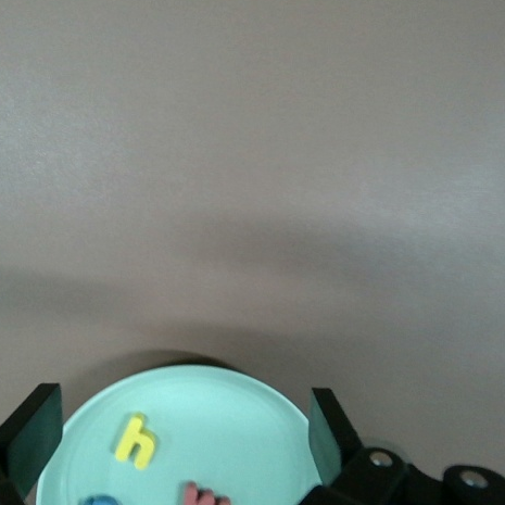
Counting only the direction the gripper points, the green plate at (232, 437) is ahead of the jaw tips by 0.129 m.
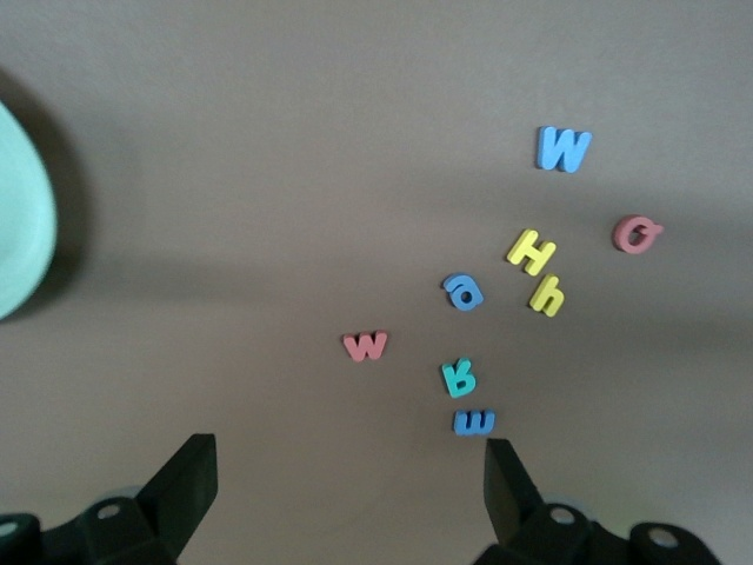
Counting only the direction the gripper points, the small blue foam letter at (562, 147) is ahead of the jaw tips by 0.198 m.
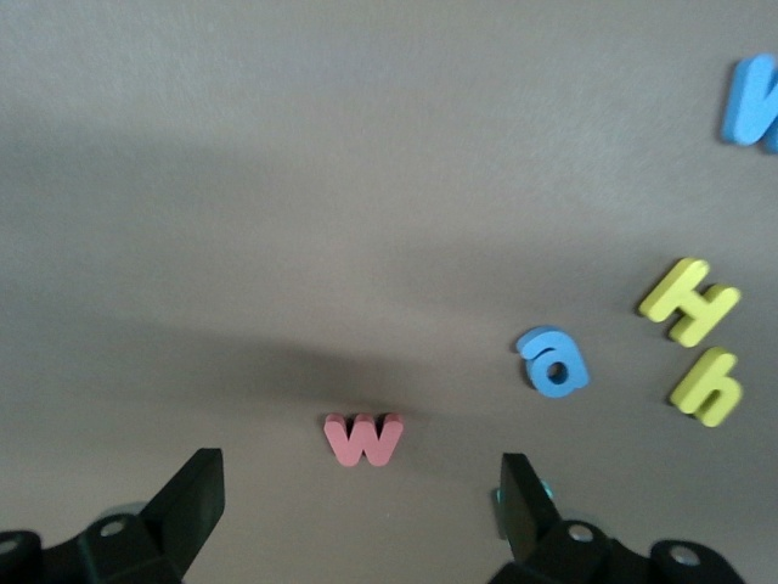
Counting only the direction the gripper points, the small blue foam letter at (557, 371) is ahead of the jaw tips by 0.059 m.
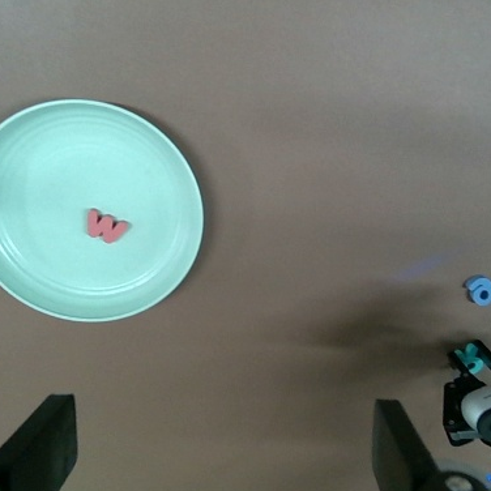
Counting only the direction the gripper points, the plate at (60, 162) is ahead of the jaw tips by 0.280 m.
